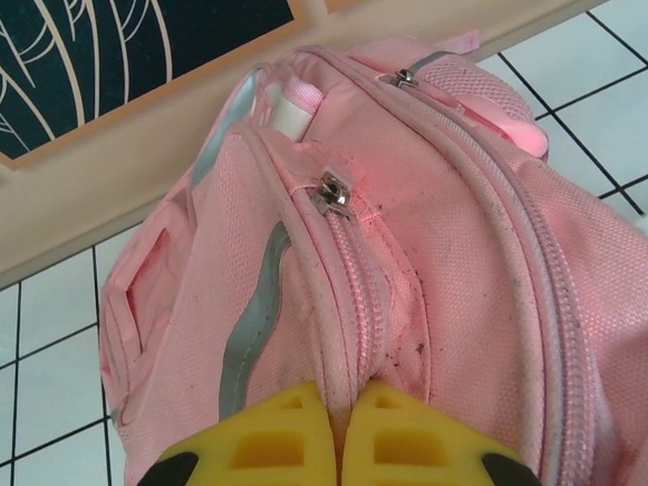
Estimate how far from the lens point [2, 88] is. In cm, please. Round it.
38

In this picture, how far from the camera is point [555, 136]? In cm, please. Round it.
40

Between point [470, 419] and point [554, 47], what's closest to the camera?
point [470, 419]

Give me the depth of point [552, 448]. In cm, please. Round it.
9

What's the depth of point [640, 127] in this frame? In cm, please. Round it.
38

Along the viewing direction, how far away is point [548, 76]? In cm, please. Round it.
43

